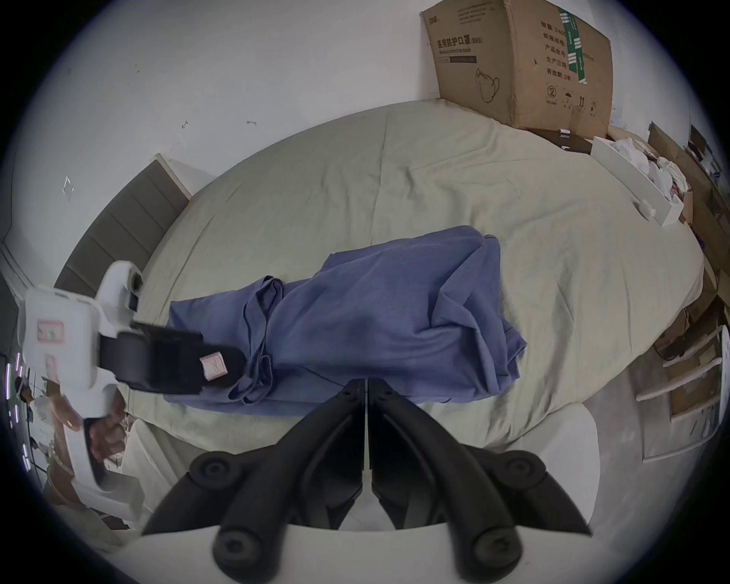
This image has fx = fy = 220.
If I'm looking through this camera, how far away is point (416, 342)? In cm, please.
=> 14.5 cm
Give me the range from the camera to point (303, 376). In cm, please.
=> 18.3 cm
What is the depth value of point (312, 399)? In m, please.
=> 0.169 m
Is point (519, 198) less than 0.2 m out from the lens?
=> Nope
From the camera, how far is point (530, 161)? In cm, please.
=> 29.0 cm
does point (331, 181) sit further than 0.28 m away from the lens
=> Yep
